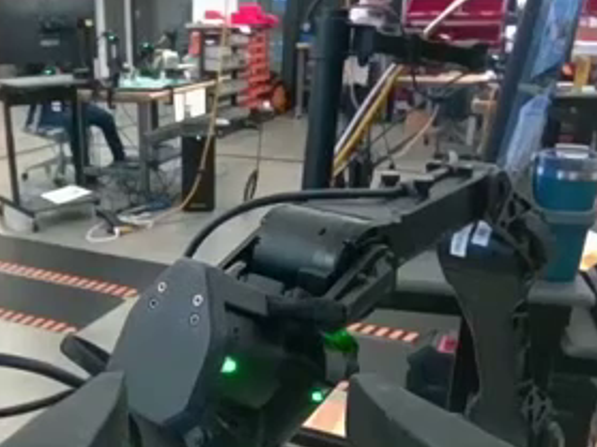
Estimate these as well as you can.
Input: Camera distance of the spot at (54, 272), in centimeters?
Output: The camera is 368.4cm from the spot at (54, 272).
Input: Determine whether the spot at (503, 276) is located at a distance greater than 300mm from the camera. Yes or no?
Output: Yes
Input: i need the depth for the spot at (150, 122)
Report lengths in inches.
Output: About 185.0in from the camera.
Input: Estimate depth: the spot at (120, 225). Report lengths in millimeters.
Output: Approximately 4452mm.
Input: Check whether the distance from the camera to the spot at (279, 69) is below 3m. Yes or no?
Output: No
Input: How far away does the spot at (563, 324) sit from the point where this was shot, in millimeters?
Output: The depth is 1111mm.
